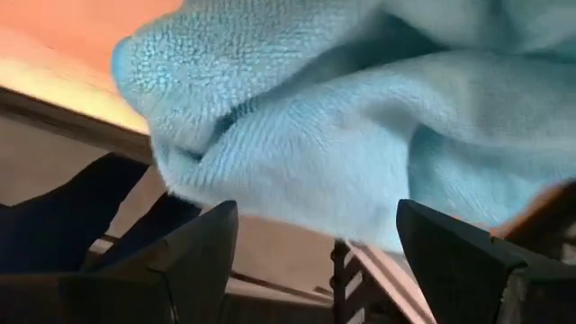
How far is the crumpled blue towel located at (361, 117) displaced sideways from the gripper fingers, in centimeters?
It's 1.6 cm right.
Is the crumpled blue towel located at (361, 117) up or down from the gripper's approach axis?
The gripper should go up.
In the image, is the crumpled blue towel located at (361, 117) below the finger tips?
No.
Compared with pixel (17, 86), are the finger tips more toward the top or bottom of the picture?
The finger tips are closer to the bottom edge than pixel (17, 86).
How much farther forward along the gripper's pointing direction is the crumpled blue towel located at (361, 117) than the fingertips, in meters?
Roughly 0.016 m.
